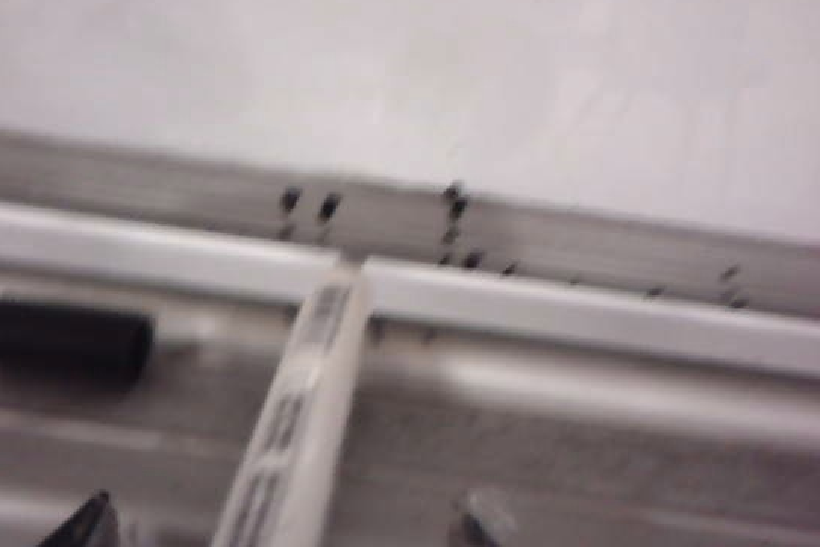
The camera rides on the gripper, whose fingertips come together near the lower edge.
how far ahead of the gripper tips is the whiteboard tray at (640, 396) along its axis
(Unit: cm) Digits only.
5.7
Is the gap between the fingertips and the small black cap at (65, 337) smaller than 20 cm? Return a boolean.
true
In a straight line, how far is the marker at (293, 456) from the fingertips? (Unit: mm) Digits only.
12
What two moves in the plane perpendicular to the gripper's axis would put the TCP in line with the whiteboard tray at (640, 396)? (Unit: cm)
right: 7.5, then down: 2.8
